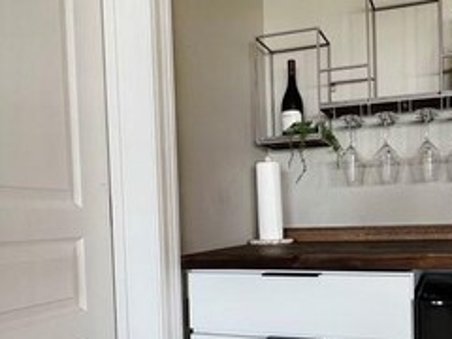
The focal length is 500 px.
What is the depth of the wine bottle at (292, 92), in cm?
197.2
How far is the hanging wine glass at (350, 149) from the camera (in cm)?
192.5
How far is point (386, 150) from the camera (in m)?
1.922
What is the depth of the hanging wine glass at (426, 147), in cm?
188.2
